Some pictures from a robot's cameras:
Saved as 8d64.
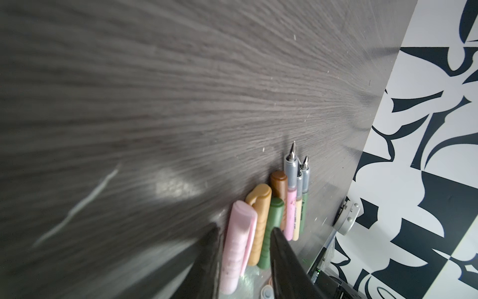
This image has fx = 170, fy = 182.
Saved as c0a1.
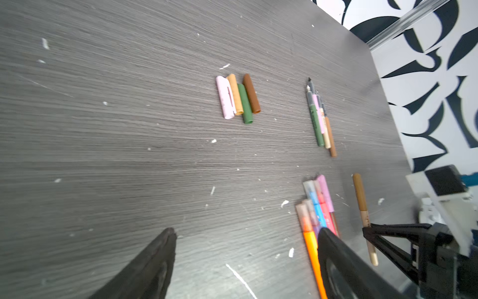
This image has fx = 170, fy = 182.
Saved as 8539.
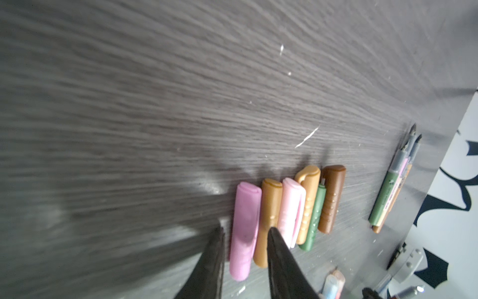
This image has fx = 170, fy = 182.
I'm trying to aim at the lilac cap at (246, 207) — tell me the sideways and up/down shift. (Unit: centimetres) right by 0.1; up by 2.0
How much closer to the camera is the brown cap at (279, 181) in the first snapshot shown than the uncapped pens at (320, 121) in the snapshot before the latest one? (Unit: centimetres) 22.1
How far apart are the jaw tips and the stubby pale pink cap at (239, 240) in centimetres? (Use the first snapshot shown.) 0.3
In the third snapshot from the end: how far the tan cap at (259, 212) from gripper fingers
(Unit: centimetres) 1.8
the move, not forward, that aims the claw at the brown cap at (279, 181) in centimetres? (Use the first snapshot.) right by 2.5; up by 1.2
